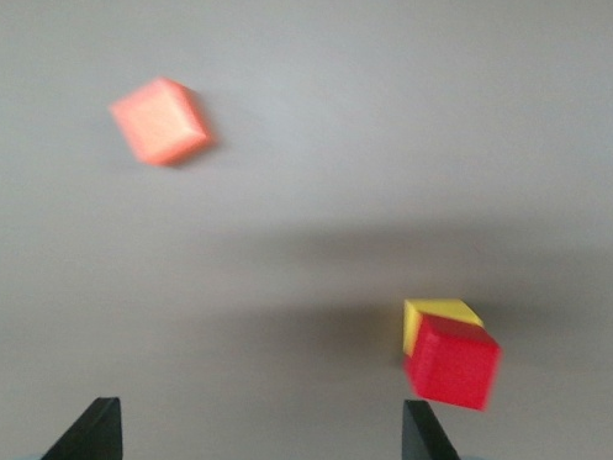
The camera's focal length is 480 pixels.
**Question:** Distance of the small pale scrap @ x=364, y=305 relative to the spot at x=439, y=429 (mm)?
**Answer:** not in view

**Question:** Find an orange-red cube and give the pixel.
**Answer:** x=159, y=120

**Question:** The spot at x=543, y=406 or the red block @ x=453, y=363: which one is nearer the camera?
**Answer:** red block @ x=453, y=363

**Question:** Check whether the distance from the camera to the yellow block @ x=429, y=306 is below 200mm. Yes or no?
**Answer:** no

